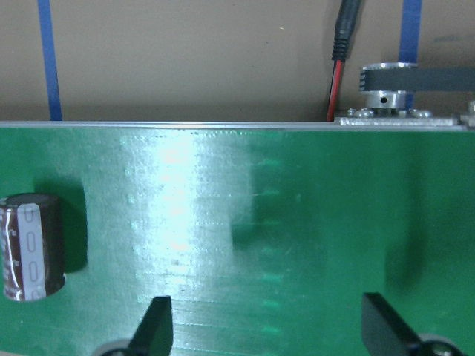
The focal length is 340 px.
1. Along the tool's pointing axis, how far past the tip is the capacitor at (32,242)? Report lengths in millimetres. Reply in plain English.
Along where the gripper points, the separation between its tips and the capacitor at (32,242) is 26 mm.
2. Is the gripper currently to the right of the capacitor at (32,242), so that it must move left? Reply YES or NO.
YES
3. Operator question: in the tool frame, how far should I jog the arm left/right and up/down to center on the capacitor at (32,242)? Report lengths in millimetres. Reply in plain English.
The in-plane displacement from the gripper axis to the capacitor at (32,242) amounts to 123 mm left and 22 mm up.
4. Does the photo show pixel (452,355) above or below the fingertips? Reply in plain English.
Pixel (452,355) appears below the fingertips in the photo.
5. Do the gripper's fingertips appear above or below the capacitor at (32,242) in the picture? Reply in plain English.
In the picture, the gripper's fingertips are below the capacitor at (32,242).
